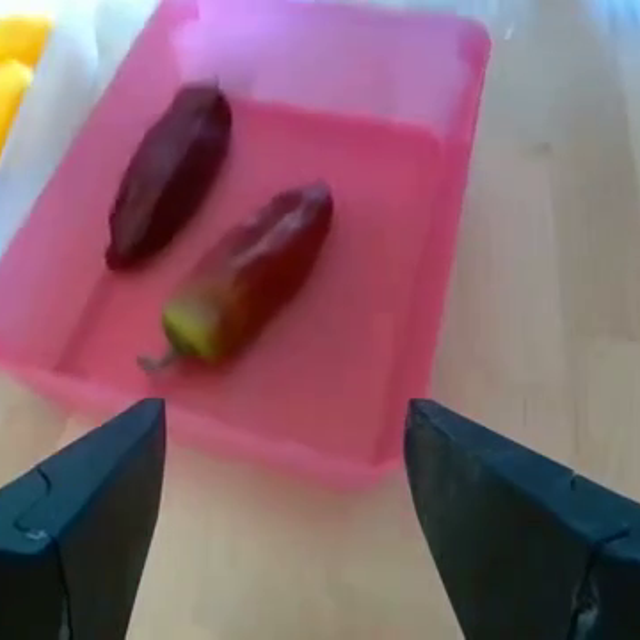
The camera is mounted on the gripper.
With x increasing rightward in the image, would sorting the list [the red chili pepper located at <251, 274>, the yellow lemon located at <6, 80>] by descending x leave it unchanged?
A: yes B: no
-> A
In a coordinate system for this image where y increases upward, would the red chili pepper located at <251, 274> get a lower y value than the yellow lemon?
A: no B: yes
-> B
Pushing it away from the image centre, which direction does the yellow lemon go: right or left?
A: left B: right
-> A
